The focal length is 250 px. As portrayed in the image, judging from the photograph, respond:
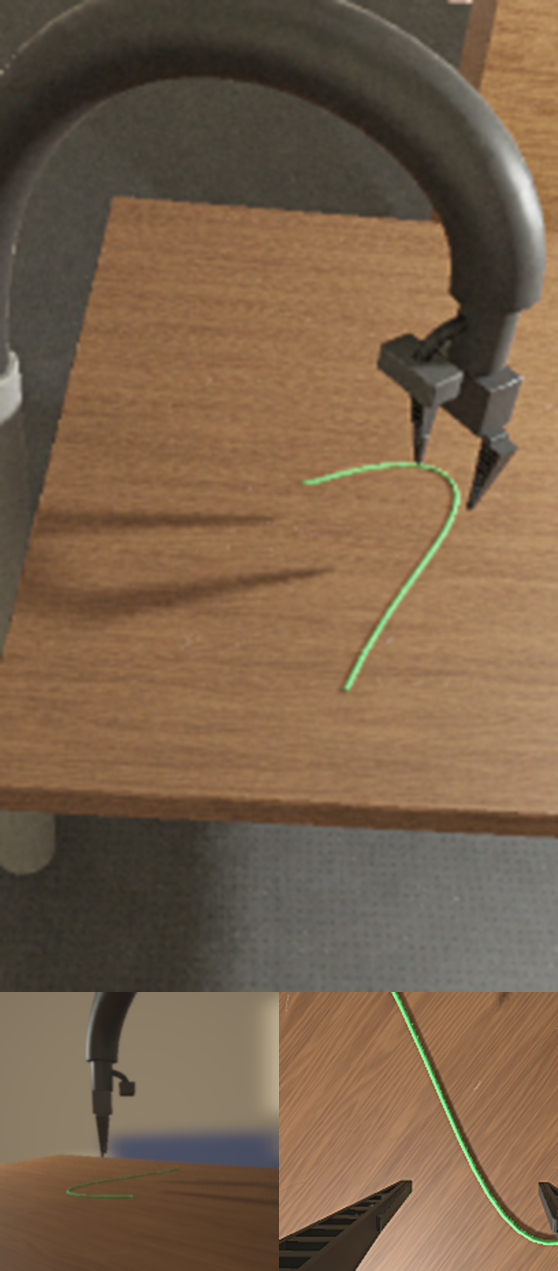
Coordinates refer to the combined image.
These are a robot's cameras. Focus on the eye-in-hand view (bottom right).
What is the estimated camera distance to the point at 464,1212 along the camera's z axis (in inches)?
7.90

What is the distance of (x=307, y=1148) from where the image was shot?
22.1 centimetres

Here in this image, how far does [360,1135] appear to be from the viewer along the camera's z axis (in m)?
0.21

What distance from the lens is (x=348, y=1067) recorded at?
0.657 feet

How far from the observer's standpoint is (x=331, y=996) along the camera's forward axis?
19.2 cm

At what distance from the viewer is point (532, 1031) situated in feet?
0.52
